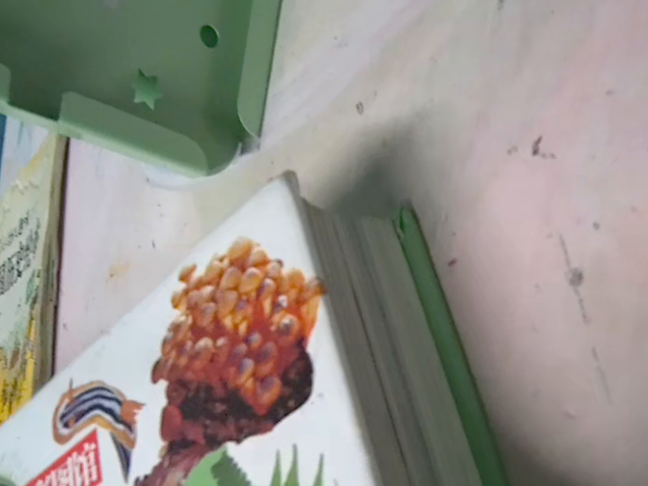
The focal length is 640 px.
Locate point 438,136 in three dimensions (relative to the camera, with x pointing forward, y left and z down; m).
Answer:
(0.148, -0.026, -0.021)

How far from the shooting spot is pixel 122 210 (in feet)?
1.031

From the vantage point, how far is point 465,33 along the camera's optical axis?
0.148m

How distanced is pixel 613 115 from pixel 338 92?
87 millimetres

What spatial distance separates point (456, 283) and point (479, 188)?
18 mm

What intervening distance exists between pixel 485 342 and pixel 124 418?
0.081m

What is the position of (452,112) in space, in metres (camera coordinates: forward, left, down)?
(0.146, -0.029, -0.025)

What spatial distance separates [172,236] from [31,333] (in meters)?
0.164

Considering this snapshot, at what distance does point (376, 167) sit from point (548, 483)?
8.5cm

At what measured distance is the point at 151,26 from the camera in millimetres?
209

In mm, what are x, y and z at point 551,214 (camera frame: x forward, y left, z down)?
(117, -42, -4)

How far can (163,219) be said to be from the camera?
0.271 metres

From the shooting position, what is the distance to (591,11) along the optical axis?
0.399ft

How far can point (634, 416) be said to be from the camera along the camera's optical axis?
94 millimetres

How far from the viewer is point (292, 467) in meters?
0.103

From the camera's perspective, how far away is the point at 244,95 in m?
0.216

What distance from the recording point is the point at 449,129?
14.5cm

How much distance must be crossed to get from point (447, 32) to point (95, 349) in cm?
10.7
